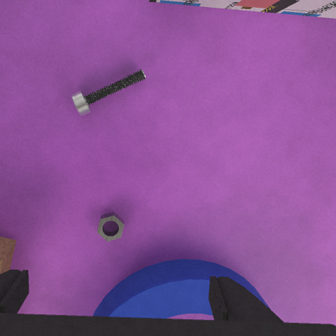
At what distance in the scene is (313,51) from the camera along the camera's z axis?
19.8cm

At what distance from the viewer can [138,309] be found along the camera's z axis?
186mm

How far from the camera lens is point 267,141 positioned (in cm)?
20.4

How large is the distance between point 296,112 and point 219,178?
0.054 meters

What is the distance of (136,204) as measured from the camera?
20.1cm

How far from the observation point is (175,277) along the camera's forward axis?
190 mm

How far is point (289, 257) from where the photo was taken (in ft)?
0.719

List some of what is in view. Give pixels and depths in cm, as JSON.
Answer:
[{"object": "bolt", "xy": [104, 92], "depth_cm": 17.9}, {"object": "nut", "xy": [113, 234], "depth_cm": 19.8}]

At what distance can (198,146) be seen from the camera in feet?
0.654

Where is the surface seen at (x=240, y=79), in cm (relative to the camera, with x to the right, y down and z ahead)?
(3.8, -4.6, 19.6)

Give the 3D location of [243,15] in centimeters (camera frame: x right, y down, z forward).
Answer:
(3.8, -7.7, 19.0)

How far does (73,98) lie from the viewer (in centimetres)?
17.6

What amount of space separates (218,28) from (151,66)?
0.126ft

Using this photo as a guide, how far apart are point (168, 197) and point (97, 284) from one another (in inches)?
2.49

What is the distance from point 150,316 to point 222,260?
5.3 cm
